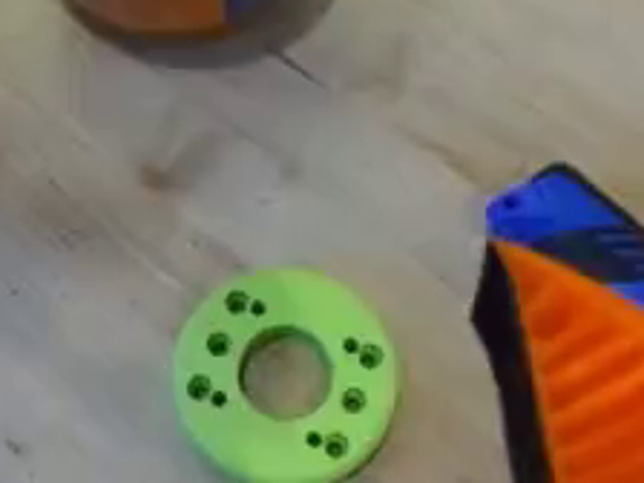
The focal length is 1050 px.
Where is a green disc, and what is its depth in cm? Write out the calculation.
Location: (297, 452)
Opposite edges: (173, 379), (395, 379)
Size in pixels = 395 − 173 = 222 px
Real size ≈ 8.8 cm
Distance = focal length × real size / size in pixels = 1050 × 8.8 / 222 = 41.6 cm
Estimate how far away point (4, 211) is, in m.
0.475
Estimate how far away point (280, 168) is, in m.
0.476
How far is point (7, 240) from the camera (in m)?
0.470
